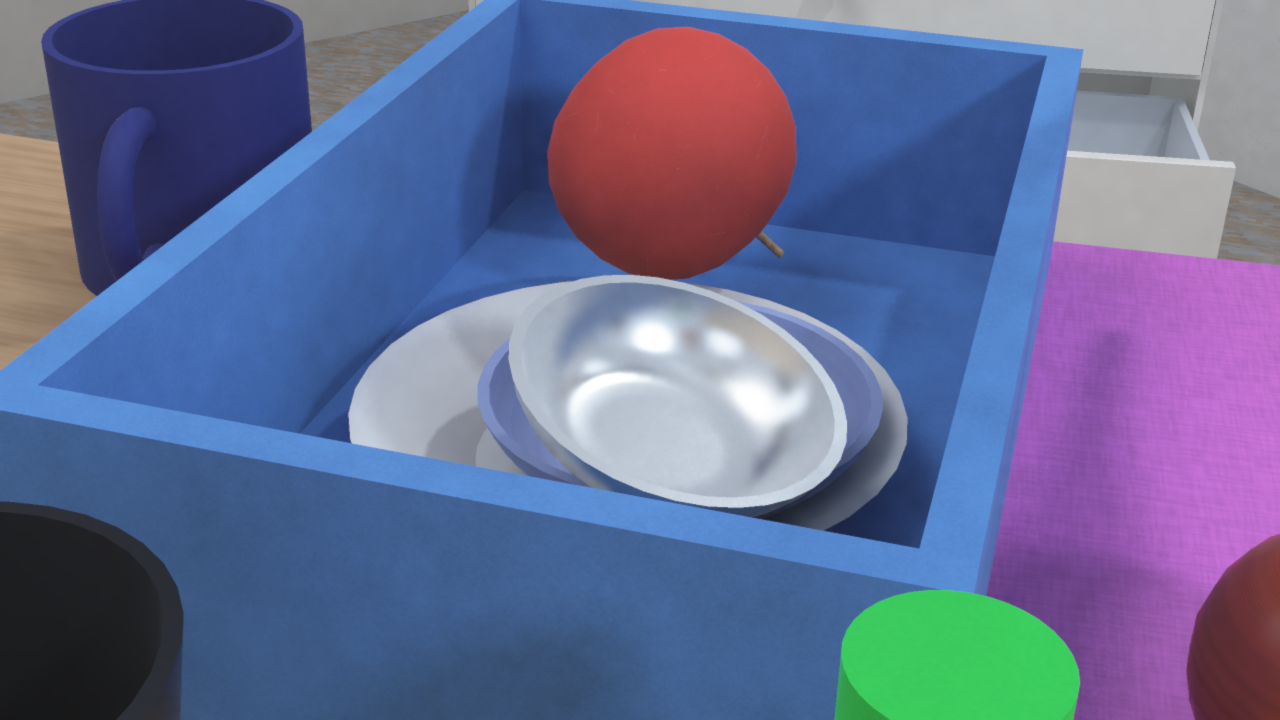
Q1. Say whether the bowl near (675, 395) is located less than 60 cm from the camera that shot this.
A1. yes

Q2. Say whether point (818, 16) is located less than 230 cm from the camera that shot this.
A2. yes

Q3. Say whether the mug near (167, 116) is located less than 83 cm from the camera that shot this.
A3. yes

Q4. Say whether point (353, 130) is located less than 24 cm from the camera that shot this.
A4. no

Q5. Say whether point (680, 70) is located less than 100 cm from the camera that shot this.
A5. yes

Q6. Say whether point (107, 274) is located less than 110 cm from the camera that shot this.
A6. yes

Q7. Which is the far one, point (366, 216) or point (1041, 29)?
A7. point (1041, 29)

